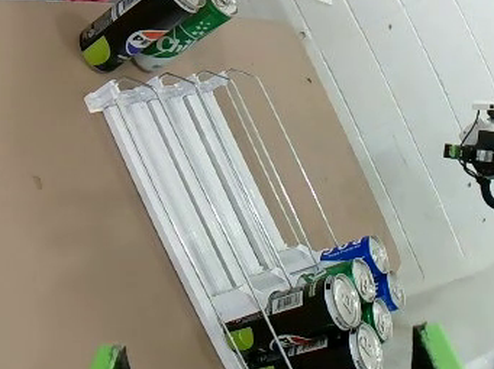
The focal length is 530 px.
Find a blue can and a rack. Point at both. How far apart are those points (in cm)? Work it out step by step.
Blue can: pixel (390, 287), depth ≈ 61.9 cm
Rack: pixel (187, 133), depth ≈ 61.3 cm
Gap across the image ≈ 30.5 cm
Depth gap = 61.9 − 61.3 = 0.6 cm
Total distance = √(gap across the image² + depth gap²) = √(30.5² + 0.6²) = 30.5 cm
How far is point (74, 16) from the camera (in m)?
0.520
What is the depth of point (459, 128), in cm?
198.5
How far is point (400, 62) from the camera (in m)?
2.016
